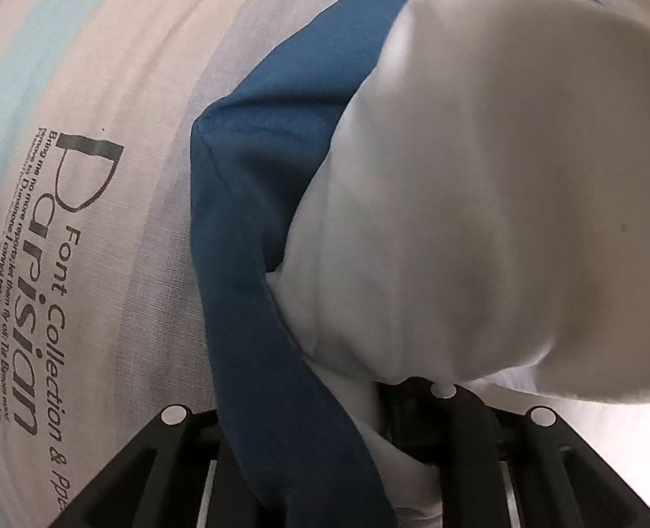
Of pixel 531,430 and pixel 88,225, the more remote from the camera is pixel 88,225.
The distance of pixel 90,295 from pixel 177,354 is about 5.6 cm.
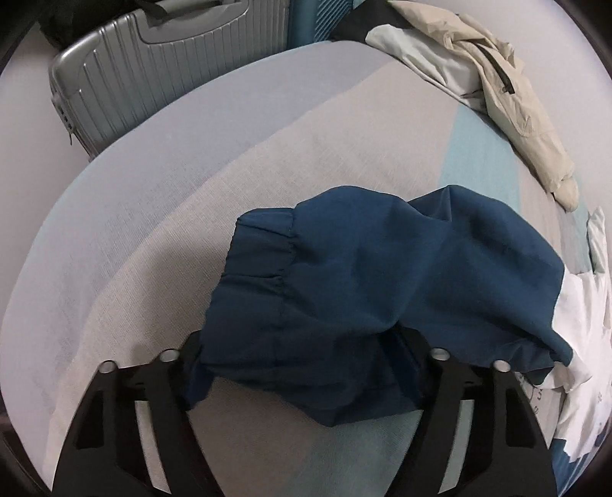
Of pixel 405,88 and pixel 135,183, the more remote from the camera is pixel 405,88.
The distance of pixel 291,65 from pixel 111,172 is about 28.9 cm.
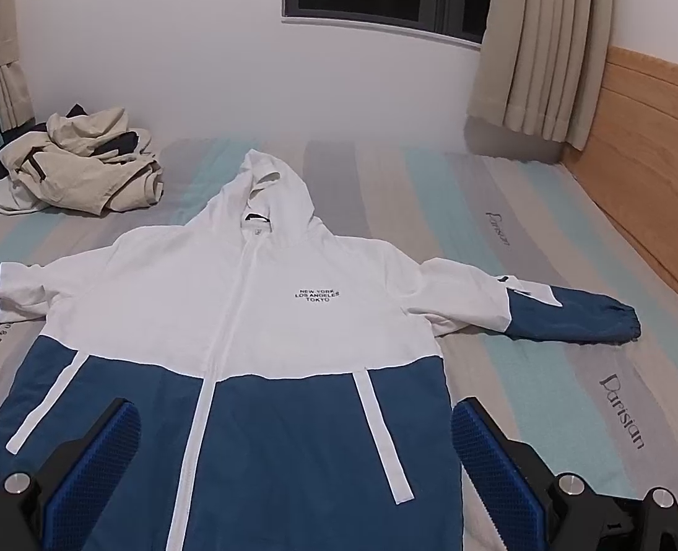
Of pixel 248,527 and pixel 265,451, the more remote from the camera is pixel 265,451.
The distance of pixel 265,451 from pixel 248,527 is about 8.2 cm.
